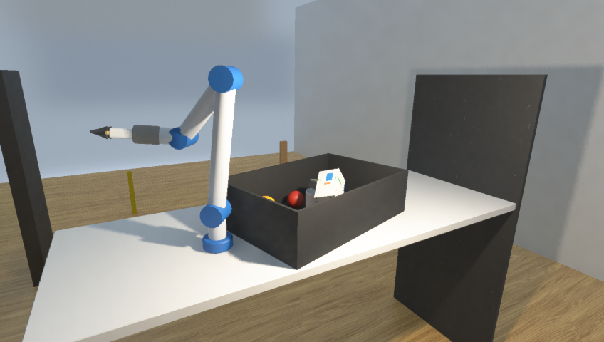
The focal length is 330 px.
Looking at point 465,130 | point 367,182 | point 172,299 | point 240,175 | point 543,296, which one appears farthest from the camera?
point 543,296

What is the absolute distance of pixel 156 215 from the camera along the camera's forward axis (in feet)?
4.099

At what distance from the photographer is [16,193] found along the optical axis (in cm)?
204.3

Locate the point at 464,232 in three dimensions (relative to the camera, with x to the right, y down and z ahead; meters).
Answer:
(0.806, 0.306, 1.656)

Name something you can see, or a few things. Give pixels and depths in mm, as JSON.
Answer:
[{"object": "box", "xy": [329, 184], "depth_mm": 1133}]

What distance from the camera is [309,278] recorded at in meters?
2.347

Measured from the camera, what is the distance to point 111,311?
74.0 cm

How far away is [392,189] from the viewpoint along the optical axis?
121.2cm

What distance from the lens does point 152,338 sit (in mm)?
1800

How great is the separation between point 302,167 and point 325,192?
12.91 inches

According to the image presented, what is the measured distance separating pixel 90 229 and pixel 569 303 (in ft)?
8.870

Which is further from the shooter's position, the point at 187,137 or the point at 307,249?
the point at 187,137

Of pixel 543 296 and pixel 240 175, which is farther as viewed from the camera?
pixel 543 296

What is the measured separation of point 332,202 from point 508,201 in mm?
941

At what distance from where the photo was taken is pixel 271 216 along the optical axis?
946 mm

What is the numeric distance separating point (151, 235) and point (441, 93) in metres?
1.454

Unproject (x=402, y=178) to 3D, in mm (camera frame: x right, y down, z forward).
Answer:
(376, 28, 1251)

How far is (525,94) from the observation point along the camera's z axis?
4.386 ft
